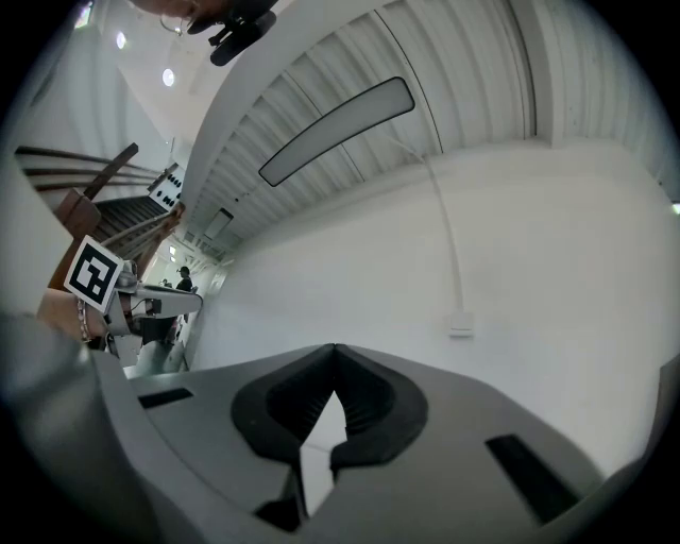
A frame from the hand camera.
> Camera distance of point (283, 160)?
Roughly 101.2 centimetres.
> Estimate the distance between the camera and point (206, 251).
Roughly 333.3 centimetres.
> what's the real distance point (274, 160) to point (283, 160)
Roughly 7.3 centimetres.
> What's the range from the camera to point (274, 160)?
Roughly 102.0 centimetres.
> Range to point (479, 271)?
Roughly 51.1 centimetres.
> Check: point (438, 302) nearer than 34 centimetres to camera?
Nope.
> Give me the range from the camera to point (286, 315).
Roughly 103.3 centimetres.
